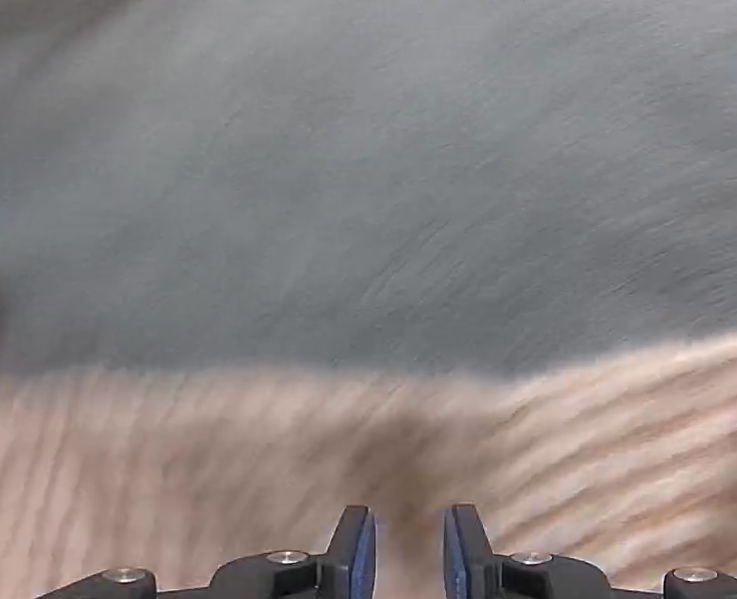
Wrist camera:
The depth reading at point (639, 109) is 26 centimeters.
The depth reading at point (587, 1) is 31 centimeters.
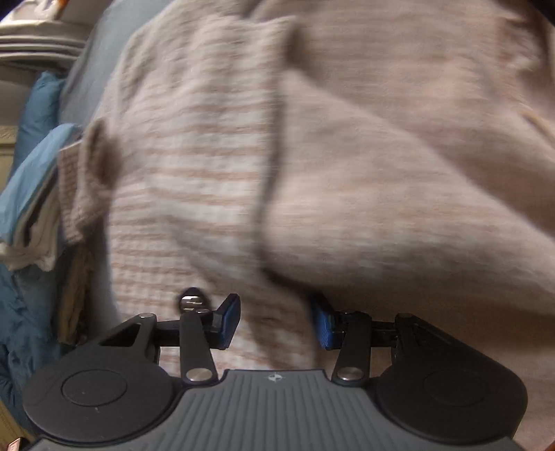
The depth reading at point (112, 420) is 4 centimeters.
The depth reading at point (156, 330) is 9 centimeters.
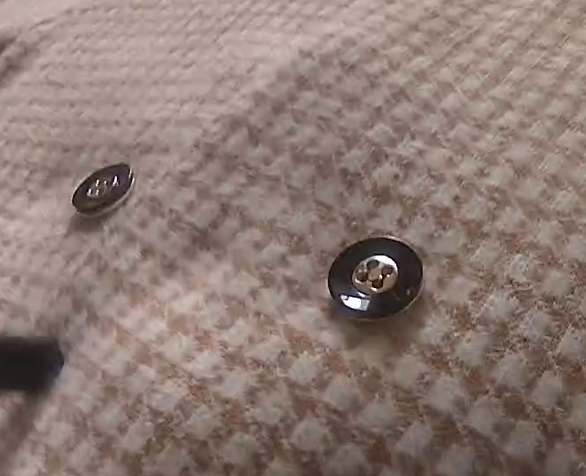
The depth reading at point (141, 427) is 19 centimeters.
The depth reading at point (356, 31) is 29 centimeters.
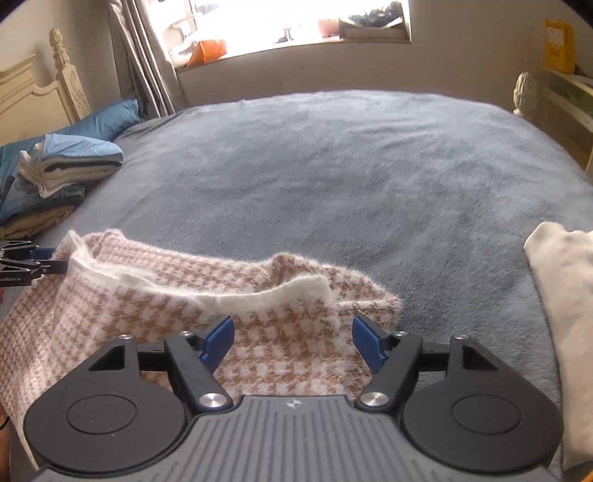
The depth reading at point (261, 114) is 66 centimeters.
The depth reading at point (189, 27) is 168 centimeters.
